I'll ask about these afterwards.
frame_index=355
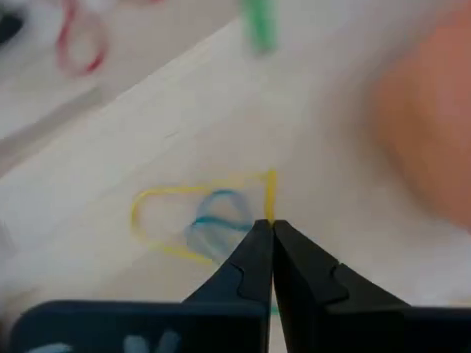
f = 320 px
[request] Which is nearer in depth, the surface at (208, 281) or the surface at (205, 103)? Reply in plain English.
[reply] The nearer one is the surface at (208, 281).
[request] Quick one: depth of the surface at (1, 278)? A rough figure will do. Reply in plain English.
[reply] 8 inches, roughly.
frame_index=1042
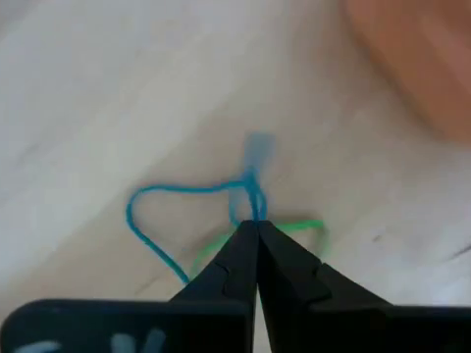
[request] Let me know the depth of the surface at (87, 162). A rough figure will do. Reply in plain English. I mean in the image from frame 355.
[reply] That's 8 inches.
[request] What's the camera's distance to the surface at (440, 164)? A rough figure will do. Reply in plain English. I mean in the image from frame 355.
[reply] It's roughly 8 inches from the lens.
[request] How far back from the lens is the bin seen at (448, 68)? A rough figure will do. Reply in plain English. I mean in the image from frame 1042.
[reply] Maybe 6 inches.
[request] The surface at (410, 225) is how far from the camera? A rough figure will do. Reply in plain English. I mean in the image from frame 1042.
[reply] Close to 7 inches.
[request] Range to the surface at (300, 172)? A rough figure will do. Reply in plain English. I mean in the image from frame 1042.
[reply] 7 inches.
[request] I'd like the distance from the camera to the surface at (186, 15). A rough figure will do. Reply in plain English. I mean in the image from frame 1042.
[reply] The camera is 6 inches from the surface at (186, 15).
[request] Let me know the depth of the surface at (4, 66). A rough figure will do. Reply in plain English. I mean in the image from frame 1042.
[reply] Depth: 6 inches.
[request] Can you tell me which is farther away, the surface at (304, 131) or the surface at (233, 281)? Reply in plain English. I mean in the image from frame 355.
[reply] That would be the surface at (304, 131).
